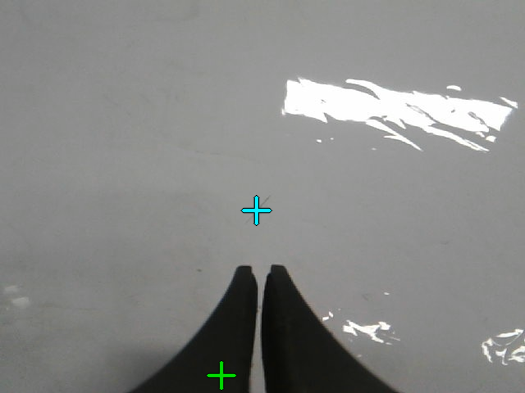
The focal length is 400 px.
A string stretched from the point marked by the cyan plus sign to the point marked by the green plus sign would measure 5 in.
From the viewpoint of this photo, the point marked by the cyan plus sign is 8 in away.
